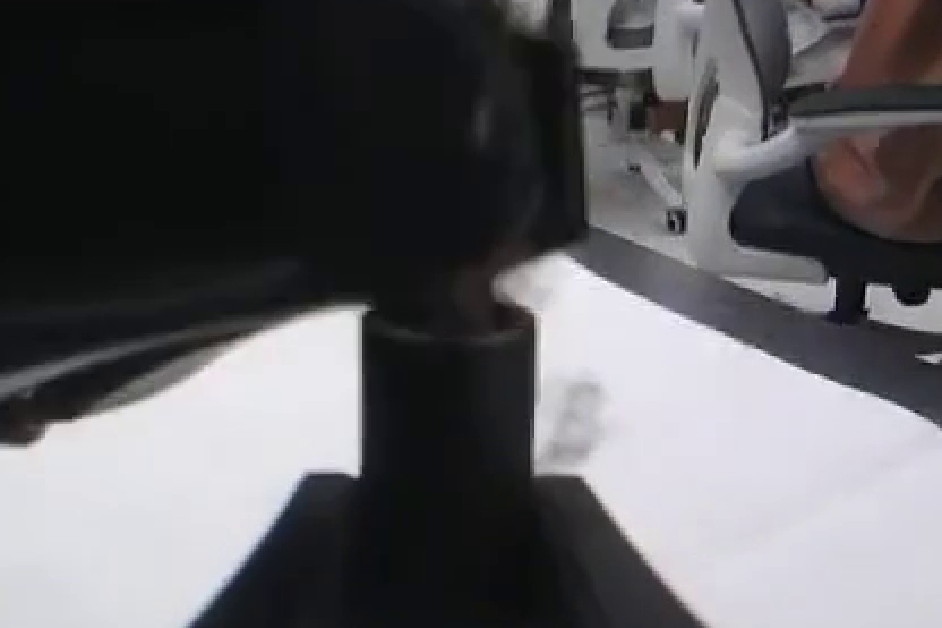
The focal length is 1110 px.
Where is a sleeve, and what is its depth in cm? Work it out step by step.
Pixel: (444, 465)
Endpoints: (356, 487), (533, 487)
Apparent size = 533 - 356 = 177 px
Real size ≈ 1.8 cm
Distance = focal length * real size / apparent size = 1110 * 1.8 / 177 = 11.3 cm
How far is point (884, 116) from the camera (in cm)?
152.4
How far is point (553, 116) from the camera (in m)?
0.108
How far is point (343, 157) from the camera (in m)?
0.095
